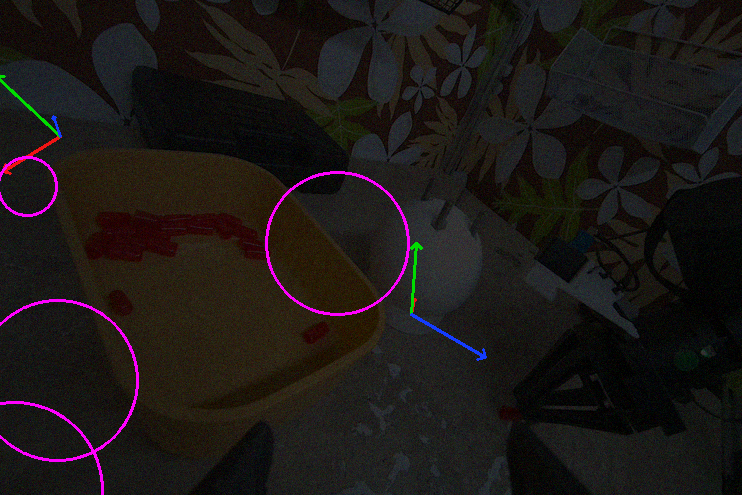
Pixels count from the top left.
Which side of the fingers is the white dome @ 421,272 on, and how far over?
0.026 m right.

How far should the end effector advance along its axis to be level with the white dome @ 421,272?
~0.189 m.

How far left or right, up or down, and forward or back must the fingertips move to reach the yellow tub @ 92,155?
0.226 m left / 0.047 m up / 0.183 m forward.

